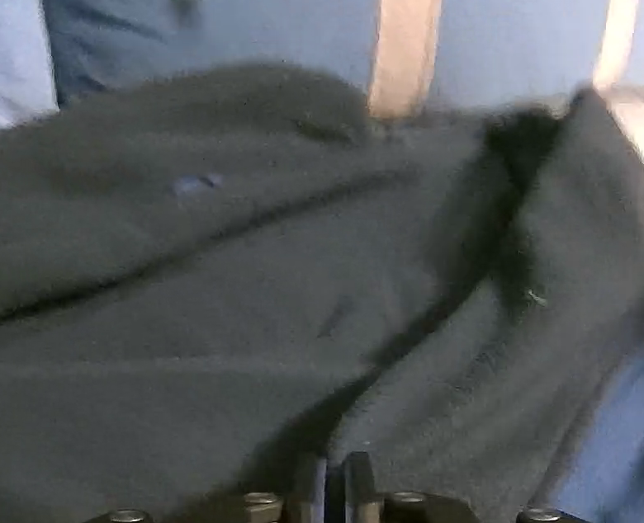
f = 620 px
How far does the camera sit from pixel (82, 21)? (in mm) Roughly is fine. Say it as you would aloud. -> Two hundred forty-four millimetres
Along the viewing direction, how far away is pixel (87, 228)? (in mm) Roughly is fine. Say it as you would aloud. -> Two hundred eight millimetres
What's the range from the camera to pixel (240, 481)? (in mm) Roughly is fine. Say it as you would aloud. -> One hundred fifty-three millimetres
